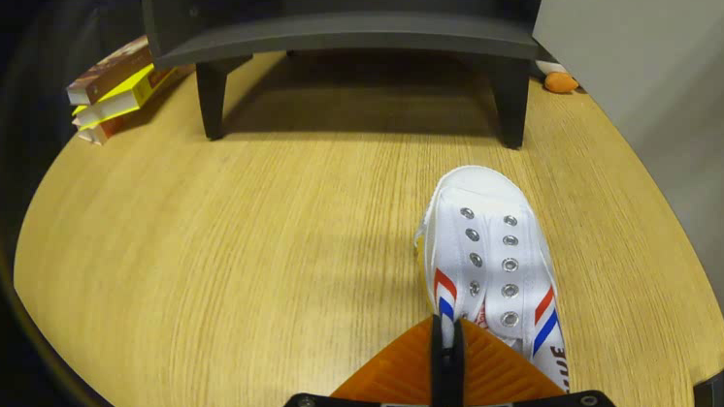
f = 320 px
Q: Measure how far pixel x=626, y=22 and pixel x=404, y=298 are from each other. (in cm) Roughly is fine. Don't use digits.
A: twenty-four centimetres
Q: whats closer to the camera the grey shoe cabinet at x=365, y=31 or pixel x=360, y=90
A: the grey shoe cabinet at x=365, y=31
Q: what's the real distance the wooden floor at x=228, y=257 to the grey shoe cabinet at x=365, y=31
(in cm) Roughly is fine. Don't use digits.
A: twenty-three centimetres
Q: Estimate the camera's range to the wooden floor at x=228, y=257. (in cm) Roughly is fine. Don't use digits.
A: twenty-four centimetres
Q: 9 centimetres — is pixel x=634, y=329 closer than that to the camera? True or false?
A: false
Q: depth of pixel x=404, y=298
(in cm) Roughly is fine. Don't use digits.
A: twenty centimetres
Q: depth from camera for pixel x=608, y=199
(in cm) Roughly is fine. Don't use digits.
A: twenty-four centimetres
